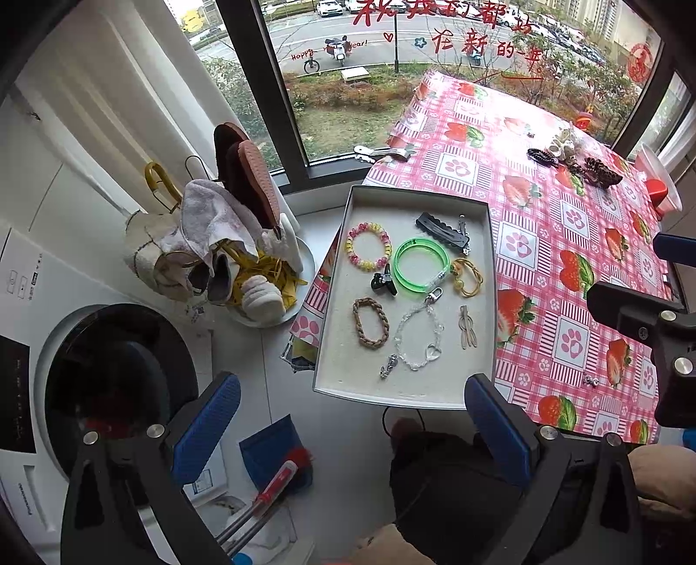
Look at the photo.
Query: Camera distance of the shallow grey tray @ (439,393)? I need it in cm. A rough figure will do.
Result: 31
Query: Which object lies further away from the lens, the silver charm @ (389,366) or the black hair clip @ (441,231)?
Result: black hair clip
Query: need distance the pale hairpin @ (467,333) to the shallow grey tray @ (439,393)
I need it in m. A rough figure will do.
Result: 0.09
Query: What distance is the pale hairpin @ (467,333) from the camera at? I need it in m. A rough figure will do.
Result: 0.33
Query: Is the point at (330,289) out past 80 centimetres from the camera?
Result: nope
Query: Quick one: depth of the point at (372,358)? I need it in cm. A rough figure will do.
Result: 33
